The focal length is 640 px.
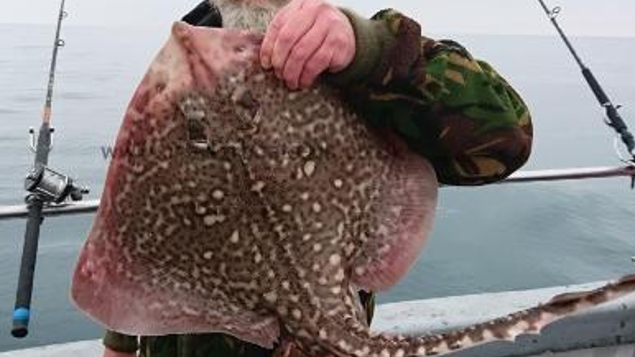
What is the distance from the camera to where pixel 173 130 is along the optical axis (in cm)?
129

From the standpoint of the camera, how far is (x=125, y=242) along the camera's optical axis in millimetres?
1366

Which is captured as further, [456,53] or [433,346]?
[456,53]

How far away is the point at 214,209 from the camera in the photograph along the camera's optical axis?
4.36 ft

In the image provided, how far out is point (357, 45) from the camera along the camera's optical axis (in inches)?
52.3

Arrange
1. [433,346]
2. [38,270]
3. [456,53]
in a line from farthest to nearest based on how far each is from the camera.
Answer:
[38,270] → [456,53] → [433,346]

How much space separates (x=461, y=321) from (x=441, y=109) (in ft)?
6.37

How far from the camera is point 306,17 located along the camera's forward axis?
125cm

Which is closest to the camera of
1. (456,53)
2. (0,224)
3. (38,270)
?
(456,53)

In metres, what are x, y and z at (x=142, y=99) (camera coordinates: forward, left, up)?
(1.28, 0.36, 0.16)

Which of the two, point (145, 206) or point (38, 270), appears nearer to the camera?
point (145, 206)

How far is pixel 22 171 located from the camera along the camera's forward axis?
1376 cm

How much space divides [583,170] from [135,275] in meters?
2.88

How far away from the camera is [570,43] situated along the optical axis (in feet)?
15.3

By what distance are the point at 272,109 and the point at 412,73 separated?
31cm

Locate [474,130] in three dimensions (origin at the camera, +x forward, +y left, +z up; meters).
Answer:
(1.48, -0.35, 0.11)

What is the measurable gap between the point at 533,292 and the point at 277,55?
297 cm

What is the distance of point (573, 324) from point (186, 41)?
2894 millimetres

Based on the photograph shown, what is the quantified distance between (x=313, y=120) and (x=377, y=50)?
20 cm

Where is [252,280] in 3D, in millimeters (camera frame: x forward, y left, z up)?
(1372, 140, -216)

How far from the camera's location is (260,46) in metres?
1.30

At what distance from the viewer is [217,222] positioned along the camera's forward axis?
1.34 m

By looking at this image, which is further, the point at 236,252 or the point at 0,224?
the point at 0,224
